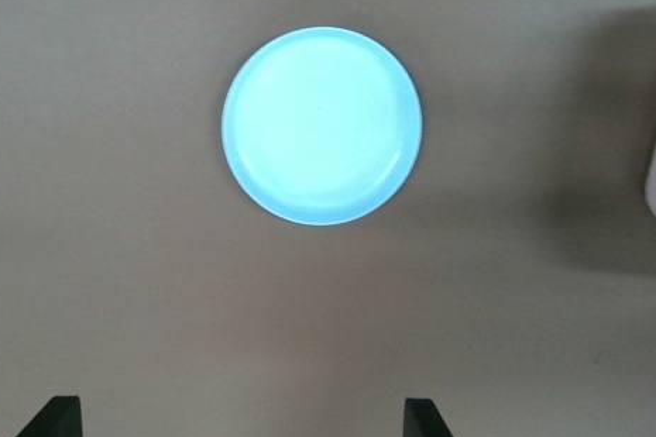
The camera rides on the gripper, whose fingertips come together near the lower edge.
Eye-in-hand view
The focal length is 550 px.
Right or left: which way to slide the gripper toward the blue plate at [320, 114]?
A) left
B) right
B)
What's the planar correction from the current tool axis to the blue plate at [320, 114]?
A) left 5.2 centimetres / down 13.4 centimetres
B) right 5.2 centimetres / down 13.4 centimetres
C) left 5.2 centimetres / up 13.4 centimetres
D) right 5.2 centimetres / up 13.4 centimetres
D)
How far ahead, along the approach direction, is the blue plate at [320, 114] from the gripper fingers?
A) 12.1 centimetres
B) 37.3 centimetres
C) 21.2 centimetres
B)
